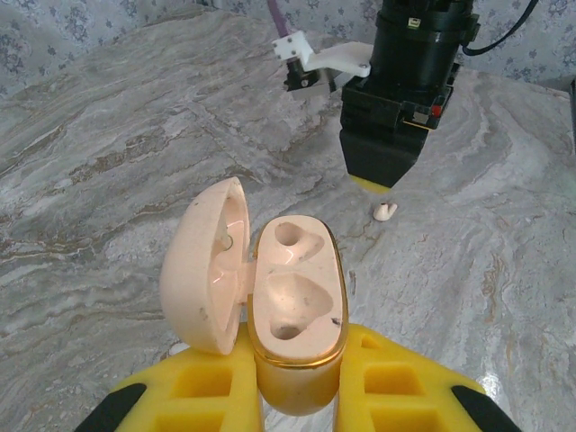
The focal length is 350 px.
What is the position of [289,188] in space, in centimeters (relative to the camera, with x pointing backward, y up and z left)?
(-37.7, 2.9, -0.3)

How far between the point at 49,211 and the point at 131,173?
8.6 cm

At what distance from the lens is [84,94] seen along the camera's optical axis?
0.473 metres

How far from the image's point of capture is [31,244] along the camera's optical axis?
1.034 feet

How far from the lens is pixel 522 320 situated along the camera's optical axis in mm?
291

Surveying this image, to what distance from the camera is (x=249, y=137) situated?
430mm

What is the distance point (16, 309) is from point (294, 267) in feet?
0.971

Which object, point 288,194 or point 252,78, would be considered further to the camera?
point 252,78

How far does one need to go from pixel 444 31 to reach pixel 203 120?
31.4 centimetres

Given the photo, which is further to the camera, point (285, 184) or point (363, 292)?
point (285, 184)

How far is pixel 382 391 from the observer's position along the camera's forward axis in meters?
0.072

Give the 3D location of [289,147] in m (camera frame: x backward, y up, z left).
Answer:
(-0.421, 0.082, -0.004)

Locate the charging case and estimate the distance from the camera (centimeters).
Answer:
(296, 292), 8.1 centimeters

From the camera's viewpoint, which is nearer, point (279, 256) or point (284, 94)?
point (279, 256)

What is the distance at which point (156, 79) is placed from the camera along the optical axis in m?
0.504

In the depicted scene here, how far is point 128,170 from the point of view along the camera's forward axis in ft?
1.255

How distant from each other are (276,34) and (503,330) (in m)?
0.565

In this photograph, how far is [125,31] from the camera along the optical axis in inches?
24.31
